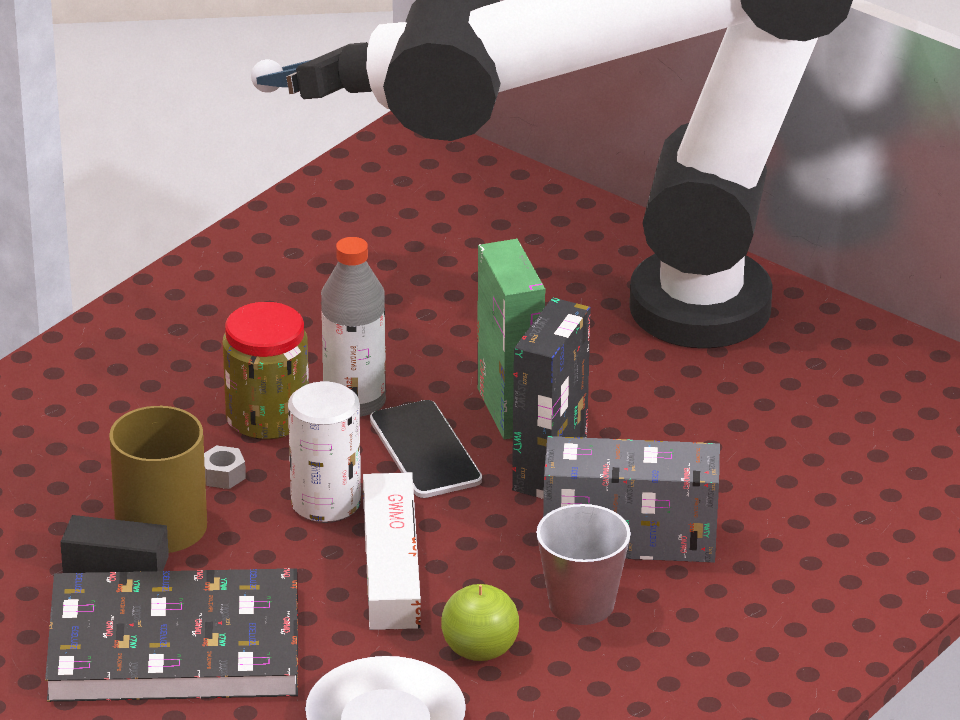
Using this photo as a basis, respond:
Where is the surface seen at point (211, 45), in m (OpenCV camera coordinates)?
(-0.408, -0.478, 5.824)

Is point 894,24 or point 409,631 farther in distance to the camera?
point 894,24

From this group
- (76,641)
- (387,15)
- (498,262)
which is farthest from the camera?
(387,15)

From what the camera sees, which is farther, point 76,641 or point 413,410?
point 413,410

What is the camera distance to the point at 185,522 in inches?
139.73

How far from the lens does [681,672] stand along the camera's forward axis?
342.3cm

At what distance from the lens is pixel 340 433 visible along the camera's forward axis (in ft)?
11.609

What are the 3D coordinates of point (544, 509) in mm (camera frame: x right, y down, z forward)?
(59, 138, 3528)

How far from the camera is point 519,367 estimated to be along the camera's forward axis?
3.554 metres

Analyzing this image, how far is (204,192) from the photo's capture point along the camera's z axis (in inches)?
216.09

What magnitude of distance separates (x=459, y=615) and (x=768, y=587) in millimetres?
309

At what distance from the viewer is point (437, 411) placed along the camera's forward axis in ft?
12.238

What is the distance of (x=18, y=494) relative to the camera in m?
3.632

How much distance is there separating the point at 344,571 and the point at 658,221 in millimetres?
502

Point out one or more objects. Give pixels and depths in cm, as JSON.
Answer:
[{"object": "phone", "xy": [426, 448], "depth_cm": 368.1}, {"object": "cup", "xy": [582, 561], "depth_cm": 341.9}]

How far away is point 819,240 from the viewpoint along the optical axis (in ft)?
12.808

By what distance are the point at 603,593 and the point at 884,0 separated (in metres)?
2.657

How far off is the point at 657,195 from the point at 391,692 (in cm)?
63.0
